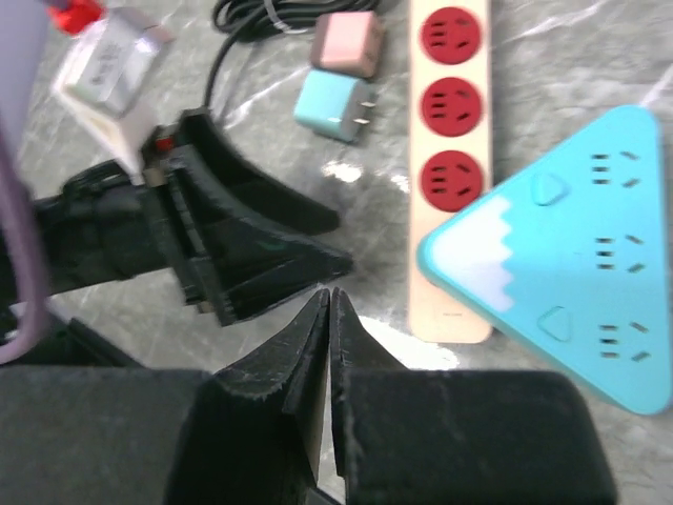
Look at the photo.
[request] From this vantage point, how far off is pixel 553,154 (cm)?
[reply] 21 centimetres.
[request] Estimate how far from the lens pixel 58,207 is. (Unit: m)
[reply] 0.22 metres.
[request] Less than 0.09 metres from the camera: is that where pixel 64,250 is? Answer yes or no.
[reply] No.
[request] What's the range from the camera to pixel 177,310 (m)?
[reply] 0.39 metres.
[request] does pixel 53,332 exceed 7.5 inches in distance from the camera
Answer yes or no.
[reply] Yes.
